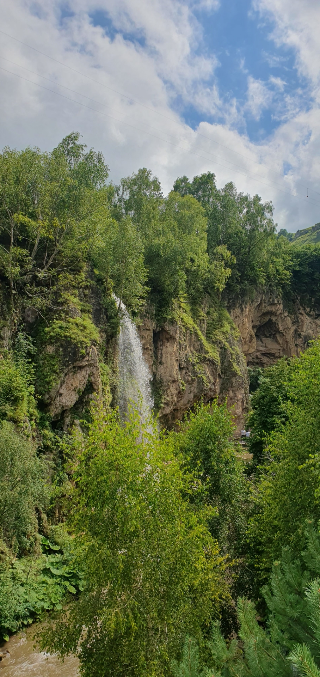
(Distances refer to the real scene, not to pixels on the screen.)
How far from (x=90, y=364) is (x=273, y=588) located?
18.3 meters

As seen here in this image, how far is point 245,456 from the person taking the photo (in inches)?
1428

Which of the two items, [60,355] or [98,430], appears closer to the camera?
[98,430]

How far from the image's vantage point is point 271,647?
17.4 feet

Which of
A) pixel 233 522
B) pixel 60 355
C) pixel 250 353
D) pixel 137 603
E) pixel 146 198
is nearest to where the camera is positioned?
pixel 137 603

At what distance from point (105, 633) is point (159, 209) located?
40684 millimetres

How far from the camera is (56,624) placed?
28.7 feet

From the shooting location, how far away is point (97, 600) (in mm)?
8469

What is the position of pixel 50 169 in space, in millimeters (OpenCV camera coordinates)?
(-7105, -10959, 23906)

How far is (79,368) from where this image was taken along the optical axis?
2284cm

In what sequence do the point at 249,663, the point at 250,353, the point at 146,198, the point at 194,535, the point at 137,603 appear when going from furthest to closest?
1. the point at 250,353
2. the point at 146,198
3. the point at 194,535
4. the point at 137,603
5. the point at 249,663

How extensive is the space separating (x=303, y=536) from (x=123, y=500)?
16.7 feet

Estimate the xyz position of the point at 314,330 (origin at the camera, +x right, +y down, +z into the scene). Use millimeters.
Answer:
(23885, -1171, 57094)

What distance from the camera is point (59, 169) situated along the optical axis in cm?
2394

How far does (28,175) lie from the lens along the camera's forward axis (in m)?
22.1

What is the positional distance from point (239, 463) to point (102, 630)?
8.27m

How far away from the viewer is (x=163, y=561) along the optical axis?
8766 mm

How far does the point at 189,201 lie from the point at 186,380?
22.1m

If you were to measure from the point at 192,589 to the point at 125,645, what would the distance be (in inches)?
97.4

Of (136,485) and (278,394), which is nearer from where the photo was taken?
(136,485)

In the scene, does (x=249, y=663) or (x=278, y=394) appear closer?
(x=249, y=663)

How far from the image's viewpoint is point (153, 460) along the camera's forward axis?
393 inches

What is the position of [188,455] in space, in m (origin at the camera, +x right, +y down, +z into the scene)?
(1.12, 4.64, 14.71)
